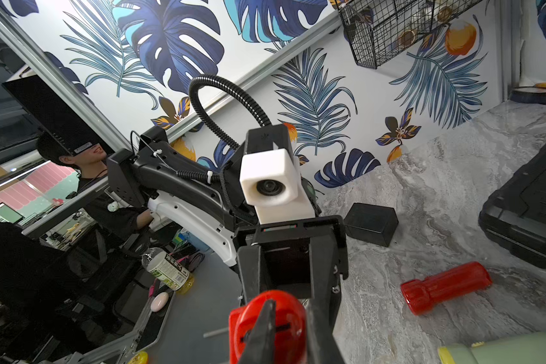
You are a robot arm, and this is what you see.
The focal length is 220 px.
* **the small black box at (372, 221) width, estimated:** 10.9 cm.
